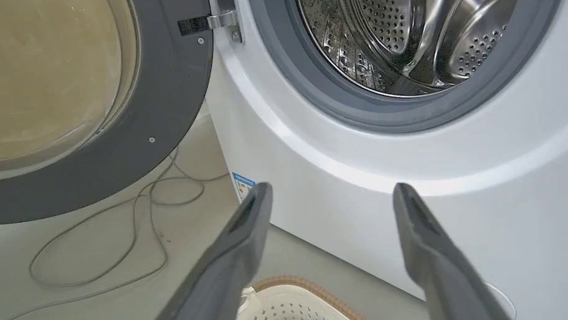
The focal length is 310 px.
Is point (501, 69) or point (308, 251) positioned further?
point (308, 251)

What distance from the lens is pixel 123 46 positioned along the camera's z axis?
15.45 inches

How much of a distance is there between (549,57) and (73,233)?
961mm

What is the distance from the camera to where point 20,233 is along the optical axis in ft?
2.721

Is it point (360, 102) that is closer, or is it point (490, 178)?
point (490, 178)

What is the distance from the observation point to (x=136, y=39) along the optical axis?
0.397m

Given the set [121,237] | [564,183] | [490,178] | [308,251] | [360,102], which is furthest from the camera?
[121,237]

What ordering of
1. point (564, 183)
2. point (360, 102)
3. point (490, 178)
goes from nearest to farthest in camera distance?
point (564, 183)
point (490, 178)
point (360, 102)

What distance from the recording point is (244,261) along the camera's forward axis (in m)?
0.085

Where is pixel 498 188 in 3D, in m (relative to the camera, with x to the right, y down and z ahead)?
(0.222, 0.029, 0.289)

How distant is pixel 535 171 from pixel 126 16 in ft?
1.535

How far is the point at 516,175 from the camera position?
27.2 centimetres

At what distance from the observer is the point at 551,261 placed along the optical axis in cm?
28.8

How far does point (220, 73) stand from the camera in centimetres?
50.5

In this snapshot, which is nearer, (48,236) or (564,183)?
(564,183)

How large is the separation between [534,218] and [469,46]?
1.410 ft

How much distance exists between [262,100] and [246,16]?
11.9 cm

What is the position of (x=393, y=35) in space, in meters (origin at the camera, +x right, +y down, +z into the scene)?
(0.247, -0.281, 0.677)

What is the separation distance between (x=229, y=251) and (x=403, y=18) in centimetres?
70.4

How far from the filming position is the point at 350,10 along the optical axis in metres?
0.712

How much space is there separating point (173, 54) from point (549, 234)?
19.21 inches

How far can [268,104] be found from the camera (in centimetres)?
49.2

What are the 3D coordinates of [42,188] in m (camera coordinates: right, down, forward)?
(-0.311, 0.037, 0.434)
